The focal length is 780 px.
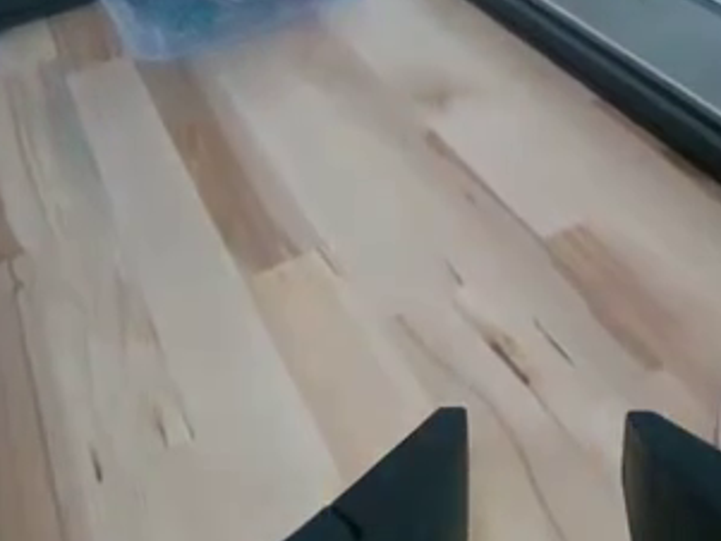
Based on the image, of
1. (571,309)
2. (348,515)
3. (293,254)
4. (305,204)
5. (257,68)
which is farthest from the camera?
(257,68)

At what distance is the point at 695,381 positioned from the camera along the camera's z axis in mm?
288

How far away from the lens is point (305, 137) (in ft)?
1.514

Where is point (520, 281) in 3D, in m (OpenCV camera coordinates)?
(0.073, 0.005, 0.346)

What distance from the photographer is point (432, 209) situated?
0.394 m

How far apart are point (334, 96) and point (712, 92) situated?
5.785 feet

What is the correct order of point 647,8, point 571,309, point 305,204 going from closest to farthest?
point 571,309 < point 305,204 < point 647,8

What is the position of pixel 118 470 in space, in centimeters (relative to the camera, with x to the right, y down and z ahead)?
(-9.1, 7.7, 31.1)

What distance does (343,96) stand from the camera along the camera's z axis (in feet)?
1.594

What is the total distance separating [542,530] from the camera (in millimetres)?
257

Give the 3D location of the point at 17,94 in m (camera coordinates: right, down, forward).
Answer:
(-0.222, -0.115, 0.555)

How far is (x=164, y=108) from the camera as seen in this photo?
1.672ft

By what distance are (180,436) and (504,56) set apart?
0.311m

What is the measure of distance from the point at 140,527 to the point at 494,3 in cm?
40.1

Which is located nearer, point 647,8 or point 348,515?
point 348,515

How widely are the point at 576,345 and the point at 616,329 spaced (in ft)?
0.064

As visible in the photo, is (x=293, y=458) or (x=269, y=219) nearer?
(x=293, y=458)

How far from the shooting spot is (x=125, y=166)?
1.536 feet

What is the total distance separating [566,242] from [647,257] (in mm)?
39

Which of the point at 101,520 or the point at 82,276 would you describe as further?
the point at 82,276

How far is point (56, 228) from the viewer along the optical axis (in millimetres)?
436

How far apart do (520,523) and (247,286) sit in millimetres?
176

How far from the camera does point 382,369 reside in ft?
1.061
